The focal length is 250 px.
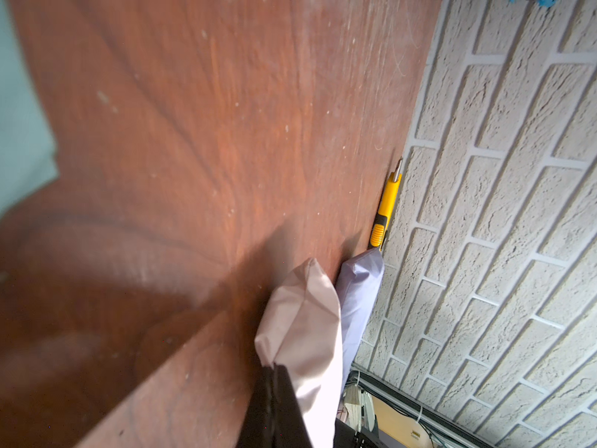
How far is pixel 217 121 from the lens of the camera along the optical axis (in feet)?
0.236

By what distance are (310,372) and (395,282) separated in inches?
22.06

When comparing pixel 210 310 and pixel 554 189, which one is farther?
pixel 554 189

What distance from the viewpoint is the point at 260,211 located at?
0.342 feet

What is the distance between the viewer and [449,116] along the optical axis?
43.7 centimetres

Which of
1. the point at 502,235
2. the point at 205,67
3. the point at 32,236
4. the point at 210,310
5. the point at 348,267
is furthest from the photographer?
the point at 502,235

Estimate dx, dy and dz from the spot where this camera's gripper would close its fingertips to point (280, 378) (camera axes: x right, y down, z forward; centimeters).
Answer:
(0.3, -0.5, -1.1)

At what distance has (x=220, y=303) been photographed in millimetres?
96

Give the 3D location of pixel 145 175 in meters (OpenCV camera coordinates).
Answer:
(-0.036, -0.011, 0.057)

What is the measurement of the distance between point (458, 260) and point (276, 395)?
21.59 inches

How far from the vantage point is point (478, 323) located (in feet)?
1.820

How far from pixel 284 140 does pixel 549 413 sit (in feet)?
2.605

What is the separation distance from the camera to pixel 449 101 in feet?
1.413

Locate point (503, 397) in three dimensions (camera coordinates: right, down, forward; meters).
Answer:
(0.451, 0.362, 0.596)

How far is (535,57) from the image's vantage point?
14.67 inches

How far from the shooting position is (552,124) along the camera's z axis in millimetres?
390

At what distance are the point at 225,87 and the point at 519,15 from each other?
475mm

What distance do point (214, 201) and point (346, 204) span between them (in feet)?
0.508

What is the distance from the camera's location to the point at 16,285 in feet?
0.131

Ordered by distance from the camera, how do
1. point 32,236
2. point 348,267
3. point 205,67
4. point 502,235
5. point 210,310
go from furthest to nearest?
point 502,235, point 348,267, point 210,310, point 205,67, point 32,236

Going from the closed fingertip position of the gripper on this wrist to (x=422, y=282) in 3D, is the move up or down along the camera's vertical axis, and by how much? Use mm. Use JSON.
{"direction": "down", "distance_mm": 68}

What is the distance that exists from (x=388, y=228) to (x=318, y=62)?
1.606 feet

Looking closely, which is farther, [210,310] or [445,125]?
[445,125]

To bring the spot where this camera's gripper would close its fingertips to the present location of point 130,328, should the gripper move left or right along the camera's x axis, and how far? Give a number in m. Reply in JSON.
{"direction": "left", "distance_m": 0.036}

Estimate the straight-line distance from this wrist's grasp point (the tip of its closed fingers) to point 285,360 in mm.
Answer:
7

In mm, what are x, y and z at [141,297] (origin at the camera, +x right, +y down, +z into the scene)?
(-43, 19, 64)

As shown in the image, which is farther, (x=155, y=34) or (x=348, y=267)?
(x=348, y=267)
